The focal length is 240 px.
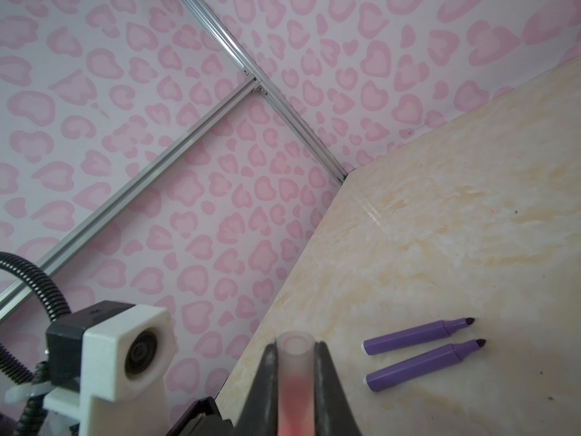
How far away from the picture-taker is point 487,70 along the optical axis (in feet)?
1.48

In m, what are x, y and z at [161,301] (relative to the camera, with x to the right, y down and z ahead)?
(-0.292, 0.177, 0.555)

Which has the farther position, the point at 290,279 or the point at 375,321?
the point at 290,279

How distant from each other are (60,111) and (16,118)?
7.0cm

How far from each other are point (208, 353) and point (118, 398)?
0.54 m

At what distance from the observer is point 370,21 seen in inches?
19.86

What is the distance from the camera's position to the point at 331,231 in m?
0.59

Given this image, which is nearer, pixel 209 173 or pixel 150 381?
pixel 150 381

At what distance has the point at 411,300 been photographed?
0.30 metres

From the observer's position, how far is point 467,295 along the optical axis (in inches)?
9.88

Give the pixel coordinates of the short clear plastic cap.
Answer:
(294, 364)

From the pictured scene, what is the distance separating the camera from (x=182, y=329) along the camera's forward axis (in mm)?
565

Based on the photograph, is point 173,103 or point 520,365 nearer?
point 520,365

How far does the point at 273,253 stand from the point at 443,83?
54.9 centimetres

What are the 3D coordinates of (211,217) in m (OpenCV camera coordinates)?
(-0.205, -0.002, 0.636)

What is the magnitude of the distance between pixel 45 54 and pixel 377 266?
30.70 inches

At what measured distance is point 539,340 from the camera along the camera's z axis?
0.19m

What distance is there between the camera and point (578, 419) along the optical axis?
5.89 inches
